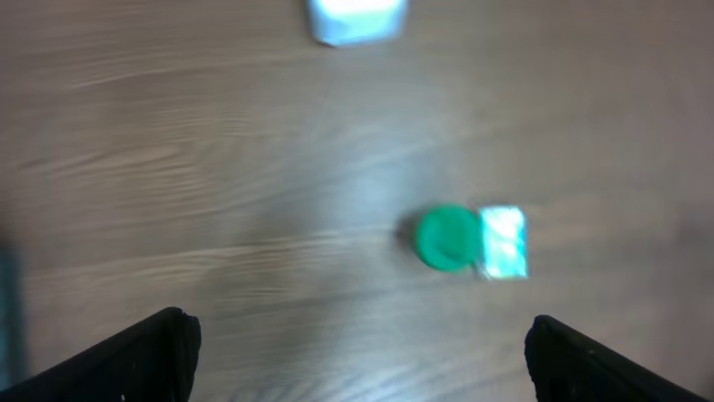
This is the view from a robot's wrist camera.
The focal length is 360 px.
Q1. What lateral offset do the fingertips have to make up to be aligned with the small teal foil-wrapped packet near column 502, row 266? A rough figure will do. Tell me briefly.
A1. 164mm right.

Q2. How far back from the lens is the small teal foil-wrapped packet near column 502, row 266? A rough figure will do. Answer in a sentence.
A2. Its depth is about 411mm.

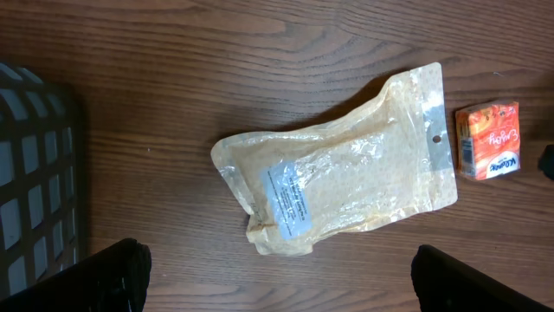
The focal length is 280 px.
Q3. What lateral offset do the fingertips have to make up to be aligned with the small orange packet near column 487, row 121? A rough figure will do. Tell me briefly.
A3. 212mm right.

Q4. How far back from the lens is the small orange packet near column 487, row 121? A rough figure will do. Answer in a sentence.
A4. Its depth is about 281mm.

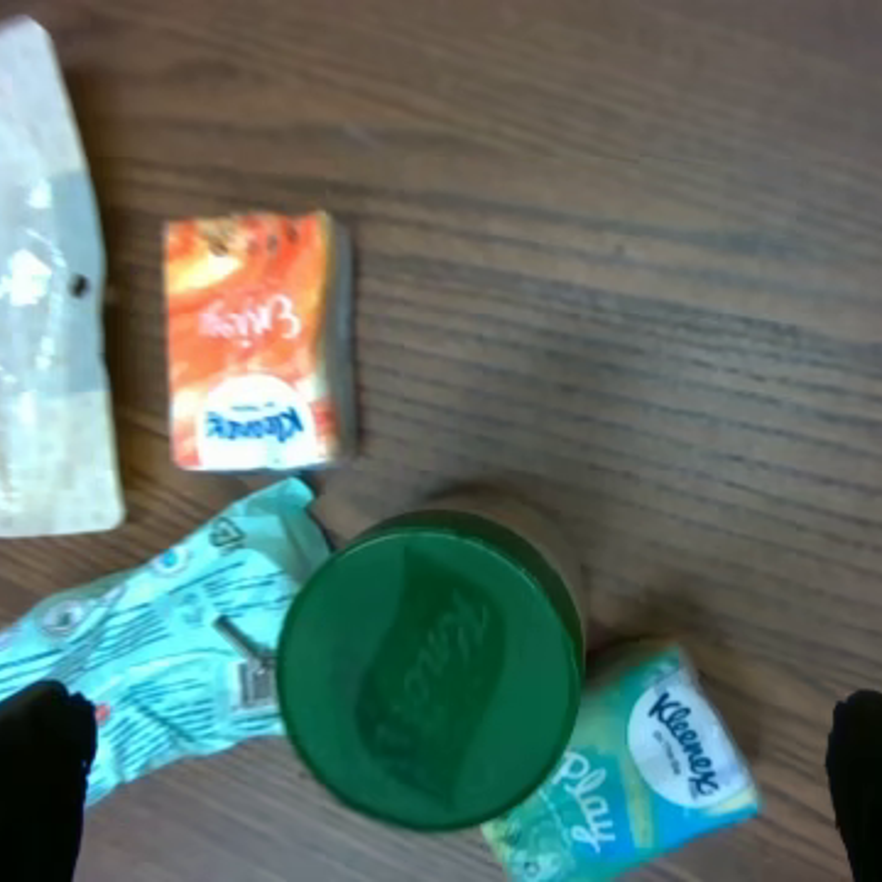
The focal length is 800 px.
Q5. What lateral offset do the fingertips have to make up to be aligned with the small orange packet near column 256, row 265? A rough figure will do. Tell me briefly.
A5. 65mm left.

Q6. How far back from the lens is the teal packet near column 153, row 638? A rough figure will do. Answer in a sentence.
A6. Its depth is about 237mm.

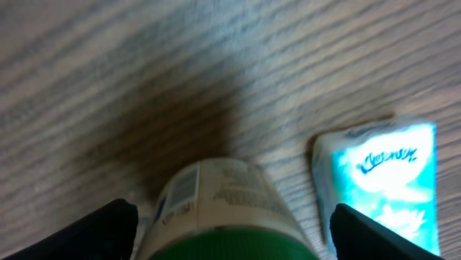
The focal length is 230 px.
Q7. What lateral offset do the fingertips have to make up to be aligned with the small teal foil-wrapped packet near column 375, row 158? A rough figure will do. Tell me briefly.
A7. 67mm right.

Q8. How far back from the lens is the green-lidded jar near column 225, row 219? A rough figure will do. Answer in a sentence.
A8. Its depth is about 66mm.

